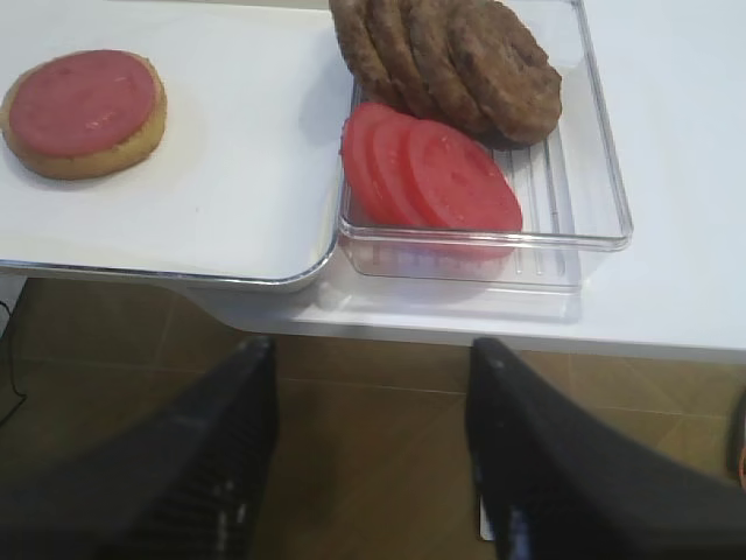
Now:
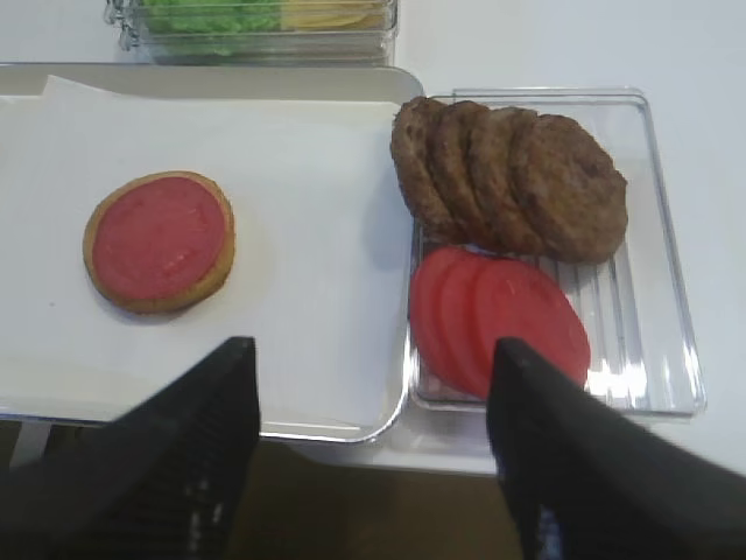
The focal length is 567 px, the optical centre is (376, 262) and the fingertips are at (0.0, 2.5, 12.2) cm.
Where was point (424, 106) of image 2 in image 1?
out of view
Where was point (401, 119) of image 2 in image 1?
out of view
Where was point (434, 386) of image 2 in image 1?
[364, 220]
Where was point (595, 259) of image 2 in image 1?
[528, 132]
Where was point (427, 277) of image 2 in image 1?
[361, 119]
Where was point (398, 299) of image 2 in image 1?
[332, 173]
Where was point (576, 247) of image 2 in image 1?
[510, 112]
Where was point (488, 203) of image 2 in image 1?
[426, 60]
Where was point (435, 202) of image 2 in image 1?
[372, 56]
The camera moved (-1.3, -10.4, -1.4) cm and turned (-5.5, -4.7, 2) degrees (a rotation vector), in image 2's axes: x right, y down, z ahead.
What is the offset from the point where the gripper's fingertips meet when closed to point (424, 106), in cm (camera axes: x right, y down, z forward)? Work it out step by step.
Match in image 1: out of view, so can't triangulate
Depth ≈ 31.7 cm
Right of the camera = (x − centre x) × depth ÷ focal length = (424 − 376) × 31.7 ÷ 567 = 2.7 cm
Down from the camera = (y − centre y) × depth ÷ focal length = (106 − 262) × 31.7 ÷ 567 = -8.7 cm
Offset = (right, down, depth) − fingertips = (2.7, -8.7, 31.7) − (0.0, 2.5, 12.2) = (2.7, -11.2, 19.5) cm
Would the fingertips close on that exact spot? no
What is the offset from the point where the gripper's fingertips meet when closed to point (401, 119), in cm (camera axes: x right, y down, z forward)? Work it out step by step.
Match in image 1: out of view, so can't triangulate
Depth ≈ 31.0 cm
Right of the camera = (x − centre x) × depth ÷ focal length = (401 − 376) × 31.0 ÷ 567 = 1.4 cm
Down from the camera = (y − centre y) × depth ÷ focal length = (119 − 262) × 31.0 ÷ 567 = -7.8 cm
Offset = (right, down, depth) − fingertips = (1.4, -7.8, 31.0) − (0.0, 2.5, 12.2) = (1.4, -10.3, 18.8) cm
Would the fingertips close on that exact spot? no
